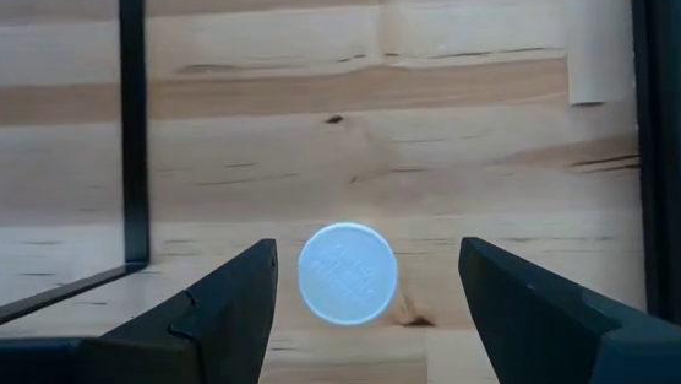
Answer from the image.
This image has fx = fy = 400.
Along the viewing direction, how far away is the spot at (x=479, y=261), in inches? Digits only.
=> 3.7
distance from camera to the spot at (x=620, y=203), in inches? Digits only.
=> 6.5
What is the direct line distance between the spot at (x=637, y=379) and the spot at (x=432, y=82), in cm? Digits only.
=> 13.7
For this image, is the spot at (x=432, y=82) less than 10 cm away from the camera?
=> nope
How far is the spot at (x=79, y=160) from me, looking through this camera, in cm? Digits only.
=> 17.3
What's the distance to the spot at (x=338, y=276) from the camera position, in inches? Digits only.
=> 4.1
